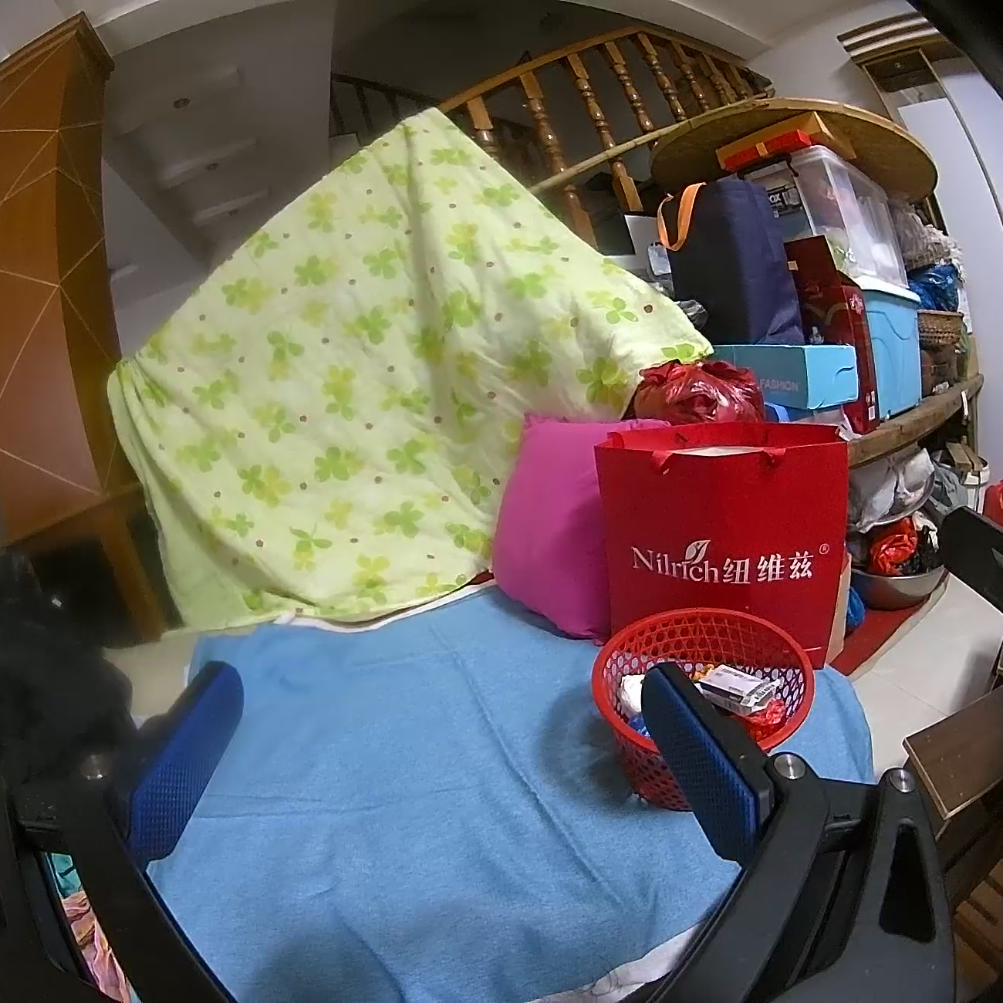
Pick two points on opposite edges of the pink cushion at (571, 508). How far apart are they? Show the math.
Real size ~ 35.0 cm
Edges: (542, 615), (595, 422)
Apparent size = sqrt((595 - 542)**2 + (615 - 422)**2) = 200 px
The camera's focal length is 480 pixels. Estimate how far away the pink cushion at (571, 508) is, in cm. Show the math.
Depth = focal length * real size / apparent size = 480 * 35.0 / 200 = 84.0 cm
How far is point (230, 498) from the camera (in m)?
1.123
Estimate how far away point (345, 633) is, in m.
0.985
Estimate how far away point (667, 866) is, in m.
0.329
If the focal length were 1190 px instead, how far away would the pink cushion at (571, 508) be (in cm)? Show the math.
Depth = focal length * real size / apparent size = 1190 * 35.0 / 200 = 208.2 cm
